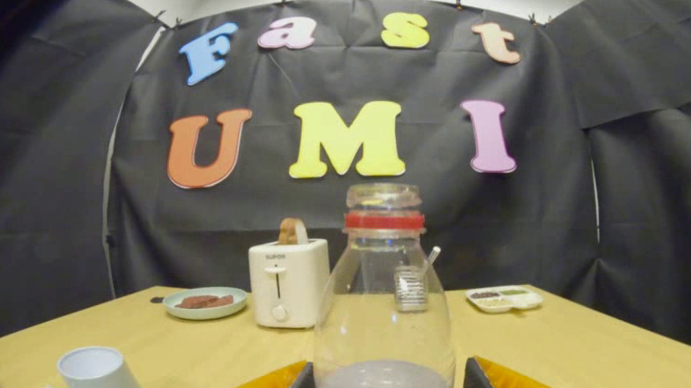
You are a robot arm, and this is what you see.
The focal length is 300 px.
Prompt: For this image, determine the depth of the white toaster near column 288, row 282.
A. 42.7 inches B. 18.0 inches C. 27.7 inches D. 11.7 inches
Response: B

Prompt: For this image, determine the depth of the small tray near column 504, row 299.
A. 30.8 inches B. 20.2 inches C. 13.2 inches D. 46.9 inches
Response: B

Prompt: For this image, determine the depth of the surface at column 211, row 335.
A. 15.3 inches B. 6.0 inches C. 9.6 inches
Response: A

Prompt: For this image, determine the depth of the pale wooden tabletop near column 619, row 365.
A. 2.4 inches B. 4.1 inches C. 7.1 inches
Response: C

Prompt: For this image, determine the depth of the surface at column 427, row 240.
A. 234.2 inches B. 121.0 inches C. 32.3 inches D. 62.6 inches
Response: C

Prompt: For this image, determine the depth of the surface at column 558, row 54.
A. 37.4 inches B. 70.2 inches C. 246.3 inches D. 131.4 inches
Response: A

Prompt: distance camera the surface at column 589, row 230
A. 44.2 inches B. 30.9 inches
Response: B

